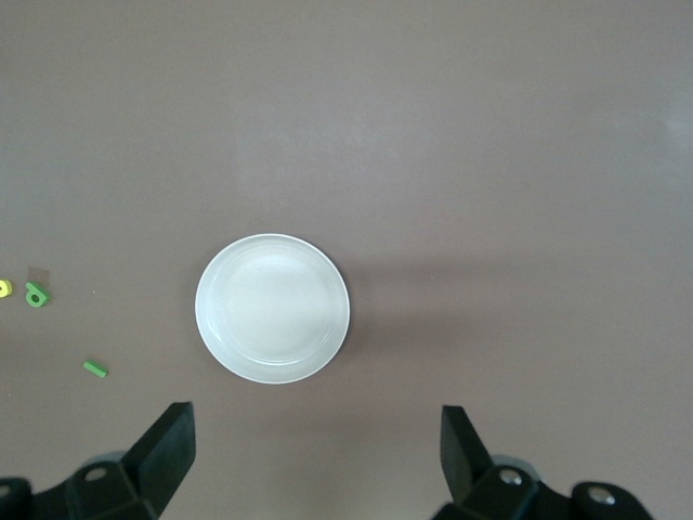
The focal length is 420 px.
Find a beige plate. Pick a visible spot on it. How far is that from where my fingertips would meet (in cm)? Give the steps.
Where the fingertips would meet: at (321, 414), depth ≈ 16.4 cm
Beige plate: at (273, 309), depth ≈ 55.8 cm
Ahead = object depth - fingertip depth = 55.8 - 16.4 = 39.4 cm
Right of the fingertips ≈ -9.0 cm
Down from the fingertips ≈ 0.3 cm
Straight-line distance = √(ahead² + right² + down²) = √(39.4² + (-9.0)² + 0.3²) = 40.4 cm
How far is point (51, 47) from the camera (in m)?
0.515
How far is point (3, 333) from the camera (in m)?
0.573
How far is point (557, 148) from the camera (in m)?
0.525
